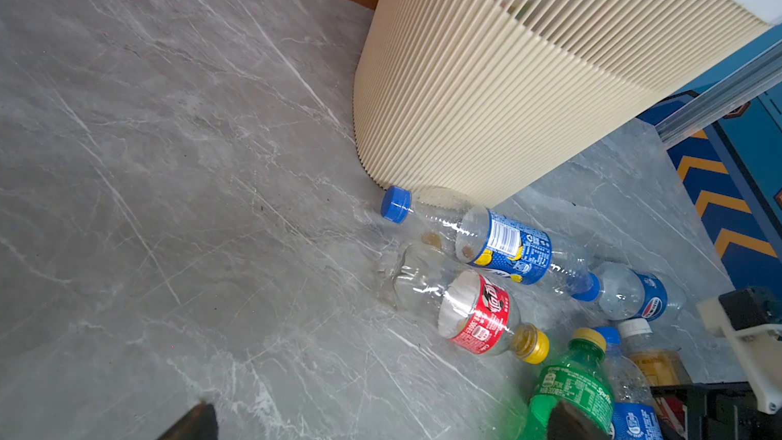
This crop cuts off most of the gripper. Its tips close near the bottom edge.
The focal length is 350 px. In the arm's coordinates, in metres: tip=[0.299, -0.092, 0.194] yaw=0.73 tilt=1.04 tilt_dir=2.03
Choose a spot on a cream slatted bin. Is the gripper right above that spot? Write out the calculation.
Cream slatted bin: pixel (541, 28)
Spot straight below the gripper: (273, 433)
Error right in the picture ≈ 0.089 m
Error up in the picture ≈ 0.185 m
Picture right, in the arm's axes = (cos(yaw), sin(yaw)) = (cos(0.73), sin(0.73)) = (0.745, 0.667)
Picture up, in the arm's axes = (-sin(yaw), cos(yaw)) = (-0.667, 0.745)
Move = error right · picture right + error up · picture up = 0.089 · (0.745, 0.667) + 0.185 · (-0.667, 0.745) = (-0.057, 0.197) m
New position = tip + move = (0.299, -0.092) + (-0.057, 0.197) = (0.242, 0.105) m
Length of the move = √((-0.057)² + 0.197²) = 0.205 m
Lined up (within 0.02 m)? 0.205 ≥ 0.02, so no
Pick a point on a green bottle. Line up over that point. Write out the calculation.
Green bottle: pixel (572, 378)
Spot straight below the gripper: (273, 433)
Error right in the picture ≈ 0.238 m
Error up in the picture ≈ 0.035 m
Picture right, in the arm's axes = (cos(yaw), sin(yaw)) = (cos(0.73), sin(0.73)) = (0.745, 0.667)
Picture up, in the arm's axes = (-sin(yaw), cos(yaw)) = (-0.667, 0.745)
Move = error right · picture right + error up · picture up = 0.238 · (0.745, 0.667) + 0.035 · (-0.667, 0.745) = (0.154, 0.185) m
New position = tip + move = (0.299, -0.092) + (0.154, 0.185) = (0.453, 0.093) m
Length of the move = √(0.154² + 0.185²) = 0.241 m
Lined up to begin with (within 0.02 m)? 0.241 ≥ 0.02, so no
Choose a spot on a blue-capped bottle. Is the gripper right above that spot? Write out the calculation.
Blue-capped bottle: pixel (490, 241)
Spot straight below the gripper: (273, 433)
Error right in the picture ≈ 0.166 m
Error up in the picture ≈ 0.143 m
Picture right, in the arm's axes = (cos(yaw), sin(yaw)) = (cos(0.73), sin(0.73)) = (0.745, 0.667)
Picture up, in the arm's axes = (-sin(yaw), cos(yaw)) = (-0.667, 0.745)
Move = error right · picture right + error up · picture up = 0.166 · (0.745, 0.667) + 0.143 · (-0.667, 0.745) = (0.028, 0.217) m
New position = tip + move = (0.299, -0.092) + (0.028, 0.217) = (0.327, 0.125) m
Length of the move = √(0.028² + 0.217²) = 0.219 m
Lined up (within 0.02 m)? 0.219 ≥ 0.02, so no
